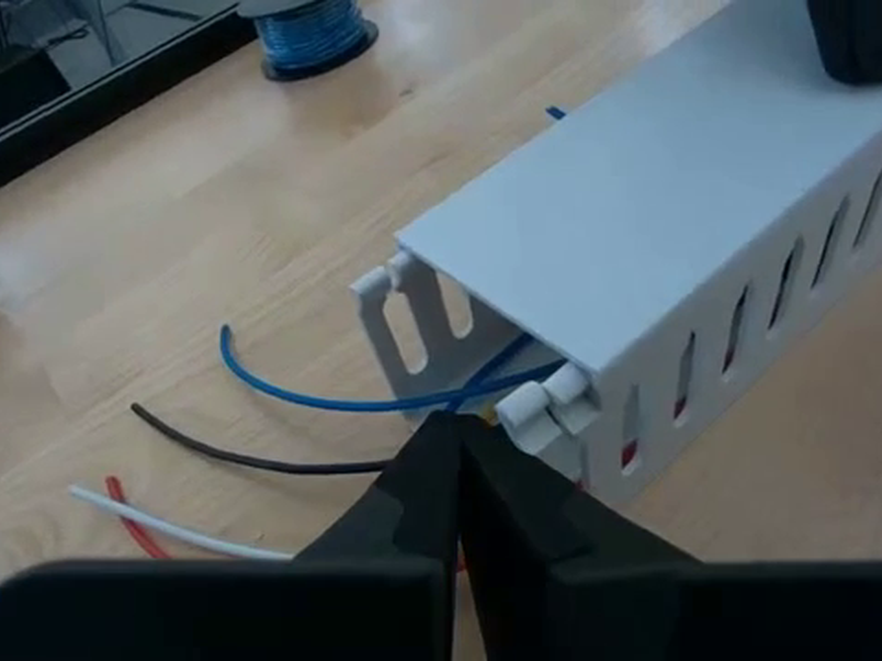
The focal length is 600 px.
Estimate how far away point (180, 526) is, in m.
0.141
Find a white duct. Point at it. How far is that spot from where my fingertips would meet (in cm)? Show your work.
Where the fingertips would meet: at (458, 440), depth ≈ 11.0 cm
White duct: at (675, 239), depth ≈ 9.6 cm
Forward = object depth - fingertip depth = 9.6 - 11.0 = -1.4 cm
Right of the fingertips ≈ 3.4 cm
Down from the fingertips ≈ -3.5 cm
Distance = sqrt(forward^2 + right^2 + down^2) = sqrt((-1.4)^2 + 3.4^2 + (-3.5)^2) = 5.1 cm
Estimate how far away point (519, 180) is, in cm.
11.1
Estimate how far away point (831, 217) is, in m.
0.107
